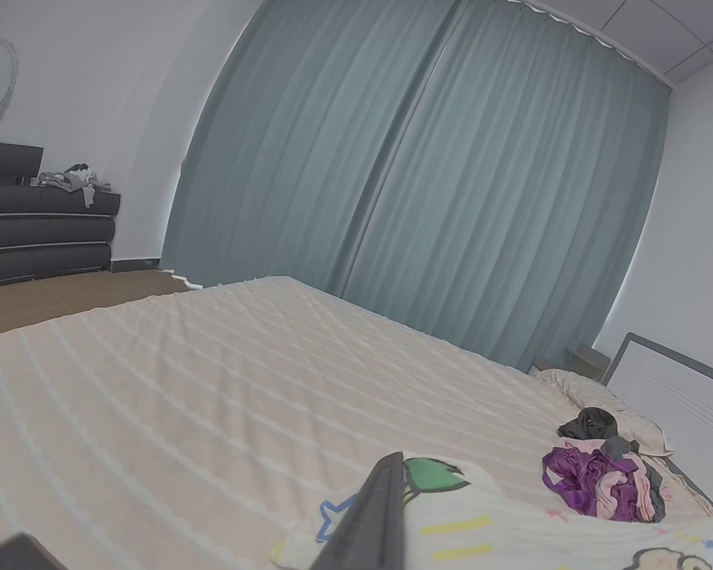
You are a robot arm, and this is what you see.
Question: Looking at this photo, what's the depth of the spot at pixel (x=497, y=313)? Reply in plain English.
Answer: Somewhere near 1.5 m.

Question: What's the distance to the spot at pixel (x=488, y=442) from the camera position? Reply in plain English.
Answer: Close to 0.5 m.

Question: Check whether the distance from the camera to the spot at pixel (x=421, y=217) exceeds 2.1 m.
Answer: No.

